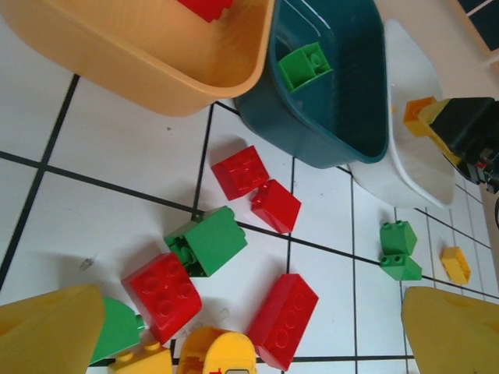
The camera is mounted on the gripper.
Right or left? Which way must the small green brick at pixel (x=399, y=266) be moved for it to appear horizontally centred in the photo?
=> left
Is the red lego at pixel (x=276, y=330) located right of the jaws in this frame?
=> Yes
In the photo, compared with the red lego at pixel (x=276, y=330), is the small green brick at pixel (x=399, y=266) down or up?
=> up
To reach where the small green brick at pixel (x=399, y=266) sits, must the red lego at pixel (x=276, y=330) move closer to the camera or farther from the camera?
=> farther
